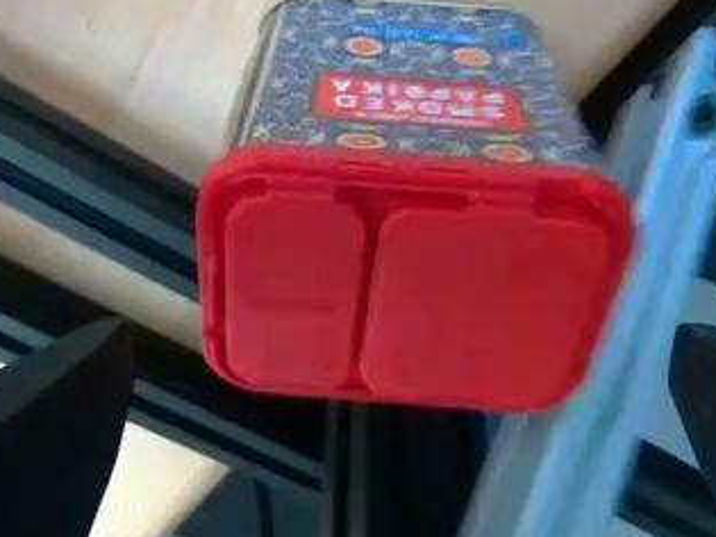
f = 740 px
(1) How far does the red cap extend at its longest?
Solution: Looks like 6.5cm.
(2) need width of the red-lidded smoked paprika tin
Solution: Best guess: 6.4cm.
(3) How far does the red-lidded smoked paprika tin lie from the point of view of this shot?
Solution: 11.0cm.
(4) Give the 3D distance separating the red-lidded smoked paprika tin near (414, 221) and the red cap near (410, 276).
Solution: Approximately 1.0cm.
